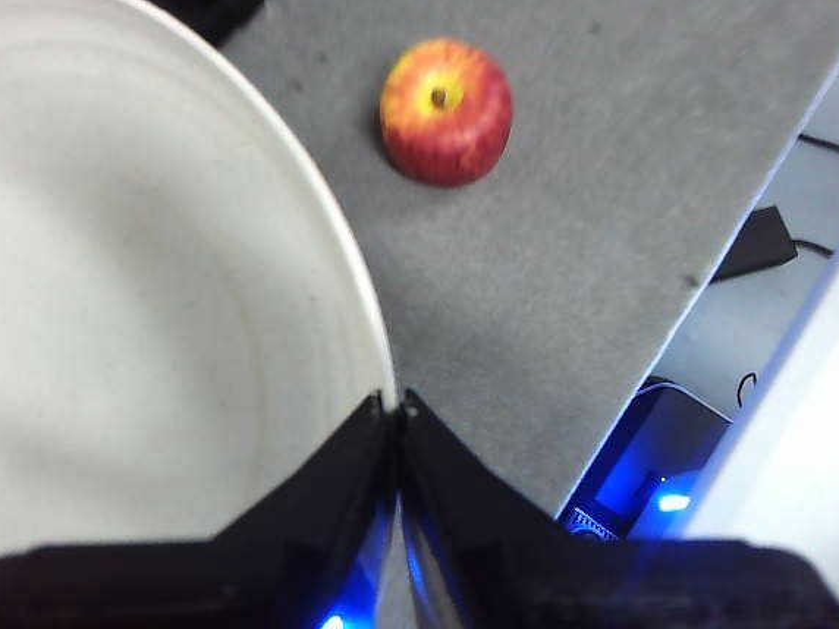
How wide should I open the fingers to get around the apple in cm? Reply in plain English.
Width-wise, the apple comes in at 7.3 cm.

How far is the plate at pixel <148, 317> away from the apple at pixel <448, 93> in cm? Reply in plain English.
The real-world distance between the plate at pixel <148, 317> and the apple at pixel <448, 93> is approximately 22.9 cm.

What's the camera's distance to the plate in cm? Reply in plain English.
In camera coordinates, the plate has a depth of 18.1 cm.

